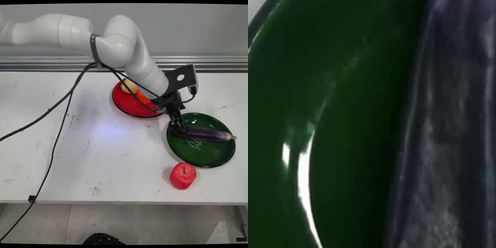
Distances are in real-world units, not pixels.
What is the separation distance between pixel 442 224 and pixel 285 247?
0.192 ft

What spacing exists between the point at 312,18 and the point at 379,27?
3.0 cm

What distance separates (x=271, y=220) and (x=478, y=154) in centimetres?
7.8

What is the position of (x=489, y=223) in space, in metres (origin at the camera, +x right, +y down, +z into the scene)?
(0.039, 0.034, 0.235)

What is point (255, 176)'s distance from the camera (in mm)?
249

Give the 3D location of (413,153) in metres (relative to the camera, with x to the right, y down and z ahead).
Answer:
(0.014, 0.011, 0.243)

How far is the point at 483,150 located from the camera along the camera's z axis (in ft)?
0.793

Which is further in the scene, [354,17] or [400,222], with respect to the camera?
[354,17]

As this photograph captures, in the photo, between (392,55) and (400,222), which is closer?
(400,222)

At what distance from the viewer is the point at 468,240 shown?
0.231m

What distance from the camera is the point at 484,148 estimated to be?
9.53 inches

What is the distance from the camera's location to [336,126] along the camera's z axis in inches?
10.80

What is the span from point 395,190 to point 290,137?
49mm

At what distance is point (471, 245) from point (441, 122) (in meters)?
0.044

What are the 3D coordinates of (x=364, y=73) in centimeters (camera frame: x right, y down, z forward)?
(-0.3, -2.0, 28.0)

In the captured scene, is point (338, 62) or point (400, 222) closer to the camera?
point (400, 222)

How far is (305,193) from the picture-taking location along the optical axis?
0.264 metres

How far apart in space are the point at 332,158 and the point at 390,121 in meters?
0.028

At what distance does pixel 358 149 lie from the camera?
27.3 centimetres

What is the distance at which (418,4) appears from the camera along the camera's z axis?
285mm

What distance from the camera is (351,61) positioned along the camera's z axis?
0.279m
